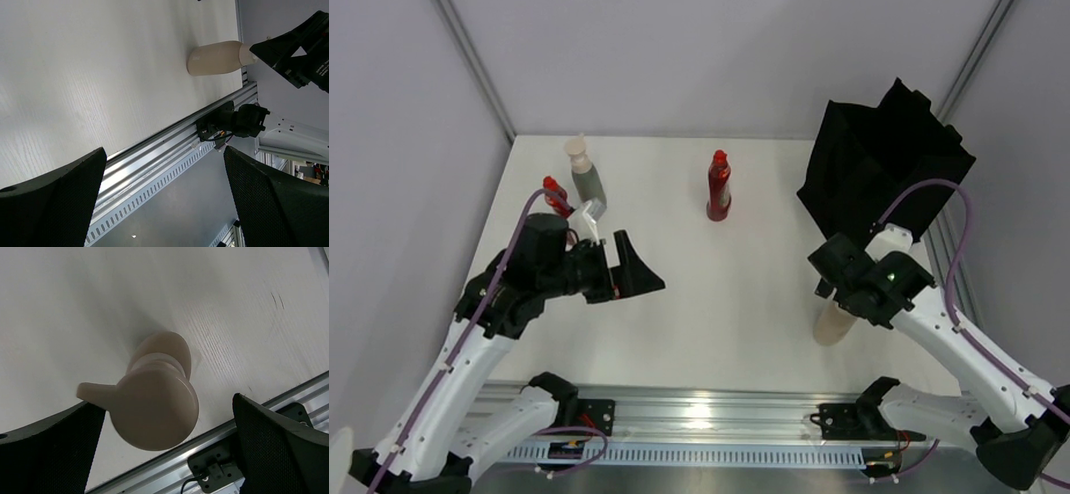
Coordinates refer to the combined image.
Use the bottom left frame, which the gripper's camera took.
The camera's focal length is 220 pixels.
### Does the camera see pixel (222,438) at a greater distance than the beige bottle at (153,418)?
yep

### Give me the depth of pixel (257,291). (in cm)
30.5 cm

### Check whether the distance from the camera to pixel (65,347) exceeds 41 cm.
nope

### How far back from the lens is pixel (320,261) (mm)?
306 mm

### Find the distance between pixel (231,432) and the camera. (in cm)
33.6 cm

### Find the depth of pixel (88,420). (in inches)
4.9 in

